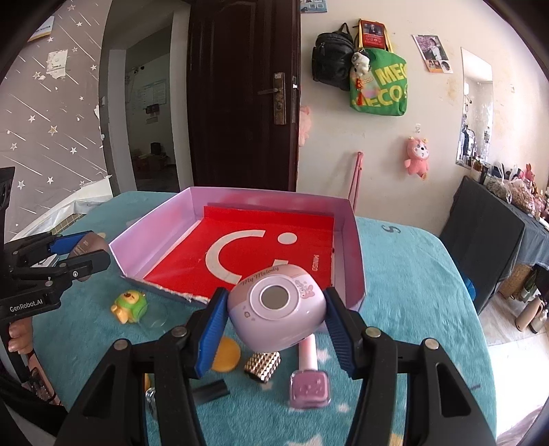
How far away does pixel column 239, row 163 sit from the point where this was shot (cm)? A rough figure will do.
111
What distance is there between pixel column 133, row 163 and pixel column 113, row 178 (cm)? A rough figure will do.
236
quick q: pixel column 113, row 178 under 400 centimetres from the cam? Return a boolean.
true
